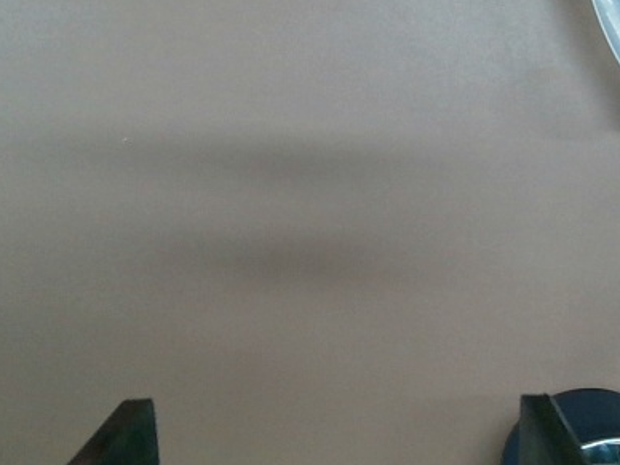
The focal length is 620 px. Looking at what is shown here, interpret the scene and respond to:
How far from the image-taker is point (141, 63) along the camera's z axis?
52.4cm

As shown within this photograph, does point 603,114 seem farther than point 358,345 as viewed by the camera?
No

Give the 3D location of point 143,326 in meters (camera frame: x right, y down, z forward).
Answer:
(-0.149, 0.084, 0.586)

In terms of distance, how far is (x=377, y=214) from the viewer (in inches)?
20.84

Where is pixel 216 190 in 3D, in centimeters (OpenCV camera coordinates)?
(-7.9, -3.6, 54.3)

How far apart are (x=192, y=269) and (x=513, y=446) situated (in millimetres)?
327

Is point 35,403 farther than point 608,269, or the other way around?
point 35,403

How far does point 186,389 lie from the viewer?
59.7 centimetres

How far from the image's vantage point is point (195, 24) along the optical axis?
0.510m

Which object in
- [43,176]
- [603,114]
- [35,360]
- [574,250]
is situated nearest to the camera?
[603,114]

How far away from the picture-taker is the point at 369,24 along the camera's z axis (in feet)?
1.608

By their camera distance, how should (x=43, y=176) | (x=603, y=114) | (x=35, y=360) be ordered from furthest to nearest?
(x=35, y=360)
(x=43, y=176)
(x=603, y=114)

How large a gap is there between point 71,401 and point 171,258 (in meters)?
0.175

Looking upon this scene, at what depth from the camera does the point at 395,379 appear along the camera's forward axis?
0.567 meters

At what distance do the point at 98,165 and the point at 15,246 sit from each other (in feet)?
0.361

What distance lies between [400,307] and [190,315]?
0.615 feet

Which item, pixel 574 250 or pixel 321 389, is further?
pixel 321 389

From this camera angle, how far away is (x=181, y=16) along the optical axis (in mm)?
509

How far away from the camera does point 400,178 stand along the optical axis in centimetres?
51.9

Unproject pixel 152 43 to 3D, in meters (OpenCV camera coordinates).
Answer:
(-0.130, -0.157, 0.518)

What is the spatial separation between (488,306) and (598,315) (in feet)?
0.320

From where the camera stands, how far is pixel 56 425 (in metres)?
0.625

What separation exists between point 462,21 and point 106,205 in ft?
1.124
